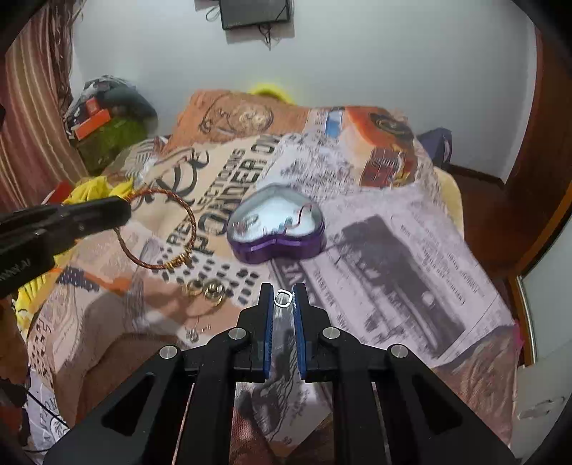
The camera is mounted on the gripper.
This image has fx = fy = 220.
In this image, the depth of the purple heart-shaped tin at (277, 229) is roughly 22.8cm.
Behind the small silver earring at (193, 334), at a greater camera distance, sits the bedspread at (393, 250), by 3.9cm.
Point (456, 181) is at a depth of 125.5cm.
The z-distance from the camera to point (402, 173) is 35.6cm.
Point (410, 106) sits 106.0cm from the camera.
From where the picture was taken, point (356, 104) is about 116.2cm away.
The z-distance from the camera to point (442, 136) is 95.6cm.
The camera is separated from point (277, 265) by 21.9cm.
